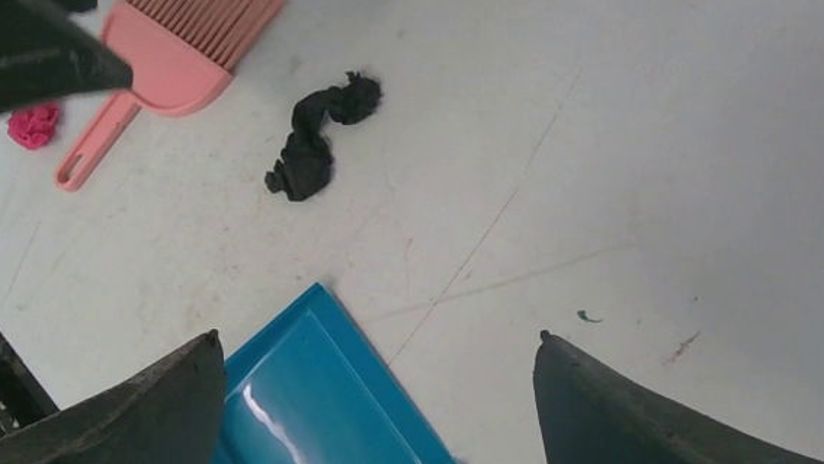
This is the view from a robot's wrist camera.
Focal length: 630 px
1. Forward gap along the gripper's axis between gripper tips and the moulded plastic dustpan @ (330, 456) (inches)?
Around 2.2 inches to go.
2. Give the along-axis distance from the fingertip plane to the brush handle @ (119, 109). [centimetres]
Still 27.9 centimetres.
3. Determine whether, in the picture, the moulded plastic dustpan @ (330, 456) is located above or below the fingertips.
The moulded plastic dustpan @ (330, 456) appears below the fingertips in the picture.
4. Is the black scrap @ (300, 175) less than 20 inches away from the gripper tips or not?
yep
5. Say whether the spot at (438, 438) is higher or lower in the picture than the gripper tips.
In the picture, the spot at (438, 438) appears lower than the gripper tips.
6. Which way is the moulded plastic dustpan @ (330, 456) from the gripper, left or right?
Left, I think.
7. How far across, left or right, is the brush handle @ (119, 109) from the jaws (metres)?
0.181 metres to the left.
